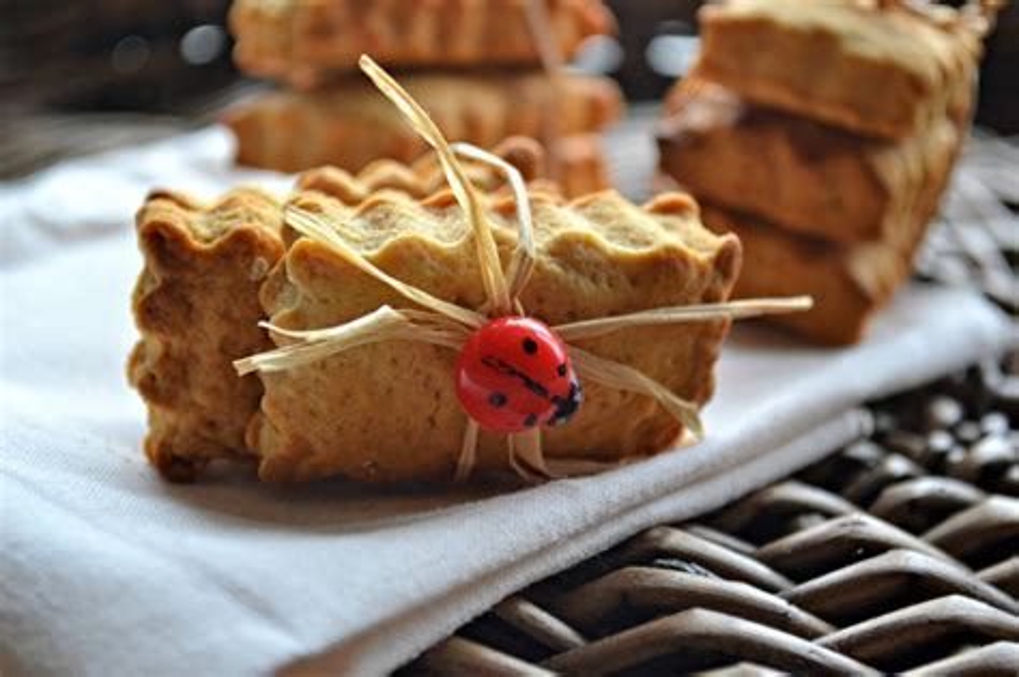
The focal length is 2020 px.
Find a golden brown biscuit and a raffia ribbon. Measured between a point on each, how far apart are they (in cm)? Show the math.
Golden brown biscuit: pixel (418, 379), depth ≈ 29.2 cm
Raffia ribbon: pixel (497, 293), depth ≈ 28.9 cm
Difference across the image ≈ 1.7 cm
Depth difference = 29.2 - 28.9 = 0.3 cm
Distance = √(difference across the image² + depth difference²) = √(1.7² + 0.3²) = 1.7 cm
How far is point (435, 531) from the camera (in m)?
0.28
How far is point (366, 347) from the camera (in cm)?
28.8
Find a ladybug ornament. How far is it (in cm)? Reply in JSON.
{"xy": [517, 377], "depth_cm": 28.2}
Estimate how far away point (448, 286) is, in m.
0.29
